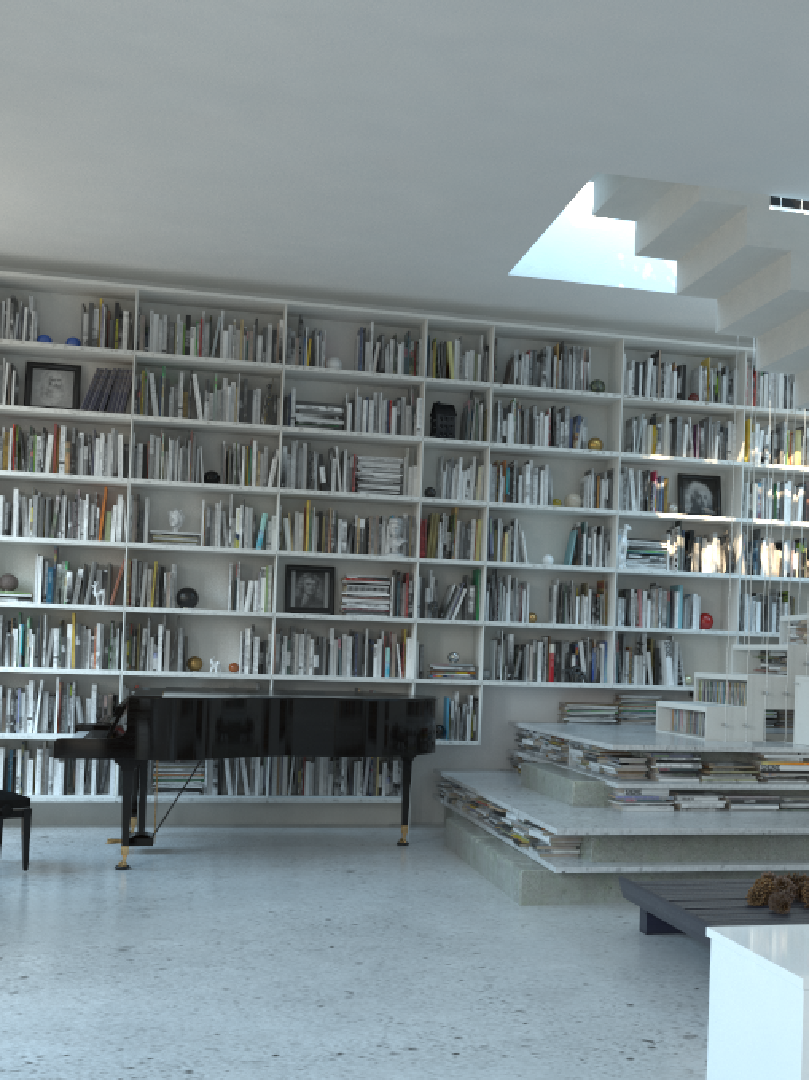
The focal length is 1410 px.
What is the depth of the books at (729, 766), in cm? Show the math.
Opposite edges: (702, 767), (757, 767)
Physical size: about 27.7 cm
Size in the image = 757 - 702 = 55 px
Depth = focal length * physical size / size in the image = 1410 * 27.7 / 55 = 710.1 cm
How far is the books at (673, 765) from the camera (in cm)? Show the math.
Opposite edges: (650, 766), (702, 765)
Physical size: about 25.7 cm
Size in the image = sqrt((702 - 650)^2 + (766 - 765)^2) = 52 px
Depth = focal length * physical size / size in the image = 1410 * 25.7 / 52 = 696.9 cm
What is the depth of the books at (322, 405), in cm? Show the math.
Opposite edges: (293, 404), (344, 405)
Physical size: about 31.0 cm
Size in the image = sqrt((344 - 293)^2 + (405 - 404)^2) = 51 px
Depth = focal length * physical size / size in the image = 1410 * 31.0 / 51 = 857.1 cm
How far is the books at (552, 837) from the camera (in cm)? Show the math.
Opposite edges: (528, 834), (581, 842)
Physical size: about 24.4 cm
Size in the image = sqrt((581 - 528)^2 + (842 - 834)^2) = 54 px
Depth = focal length * physical size / size in the image = 1410 * 24.4 / 54 = 637.1 cm
